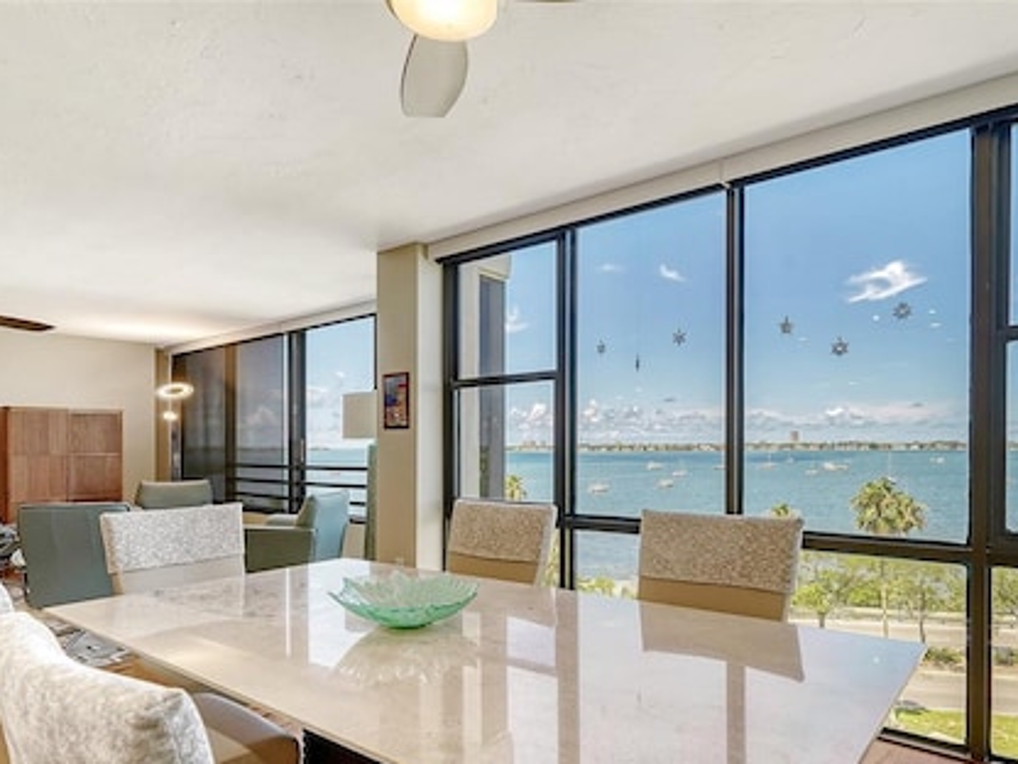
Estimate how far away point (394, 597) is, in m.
1.728
